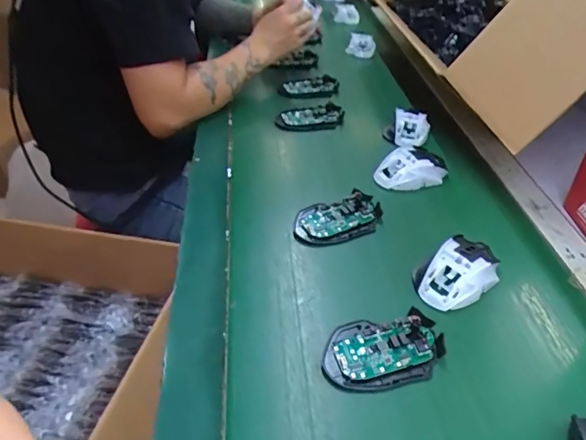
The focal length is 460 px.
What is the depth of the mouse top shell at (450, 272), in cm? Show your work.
Endpoints: (424, 302), (488, 246)
Actual size ≈ 9.4 cm
Size in pixels = √((488 - 424)² + (302 - 246)²) = 85 px
Depth = focal length × actual size / size in pixels = 460 × 9.4 / 85 = 50.9 cm
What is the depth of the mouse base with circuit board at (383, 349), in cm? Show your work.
Endpoints: (321, 367), (443, 335)
Actual size ≈ 12.0 cm
Size in pixels = √((443 - 321)² + (367 - 335)²) = 126 px
Depth = focal length × actual size / size in pixels = 460 × 12.0 / 126 = 43.8 cm
